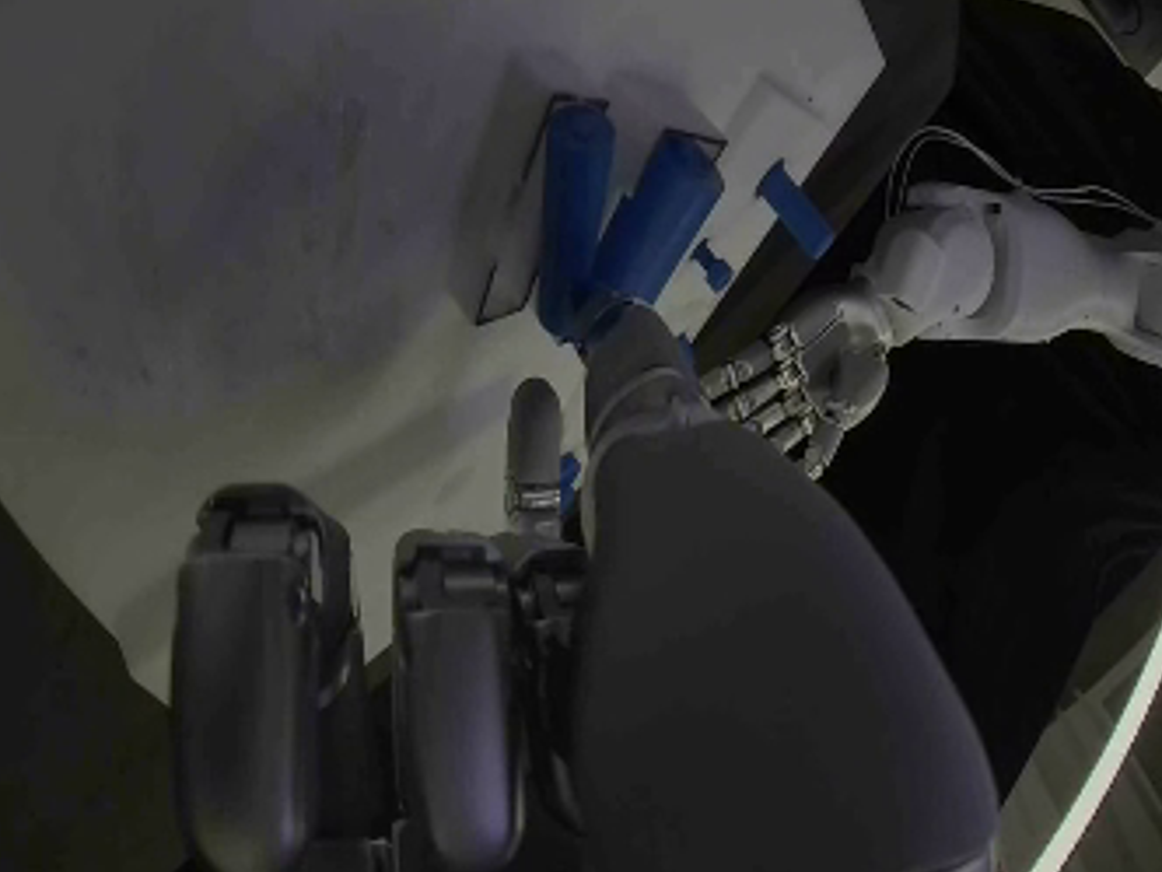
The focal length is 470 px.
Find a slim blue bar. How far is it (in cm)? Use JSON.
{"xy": [645, 239], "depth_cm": 12.0}
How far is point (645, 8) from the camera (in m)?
0.091
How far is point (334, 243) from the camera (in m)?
0.078
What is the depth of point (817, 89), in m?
0.187
